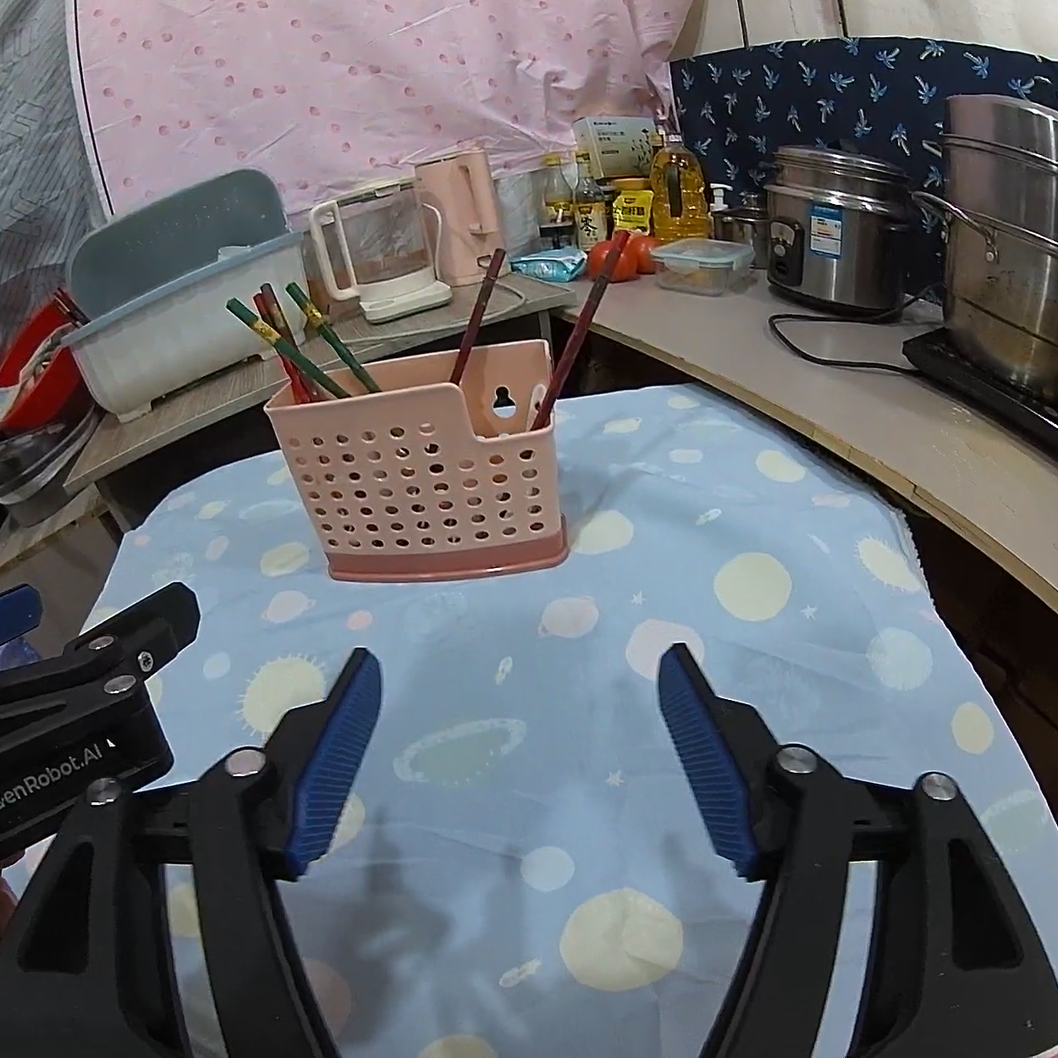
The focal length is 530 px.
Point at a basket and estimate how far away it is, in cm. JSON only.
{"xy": [424, 479], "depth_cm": 32.8}
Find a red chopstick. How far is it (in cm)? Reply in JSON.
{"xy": [565, 371], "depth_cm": 32.4}
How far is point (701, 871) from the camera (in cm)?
19.3
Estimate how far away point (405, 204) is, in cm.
84.3
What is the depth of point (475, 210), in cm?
76.3
